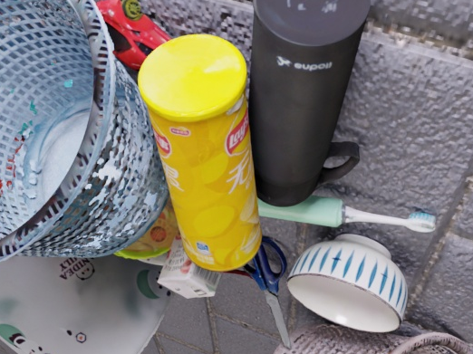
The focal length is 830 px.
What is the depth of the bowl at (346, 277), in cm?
82.6
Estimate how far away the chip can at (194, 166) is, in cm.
62.6
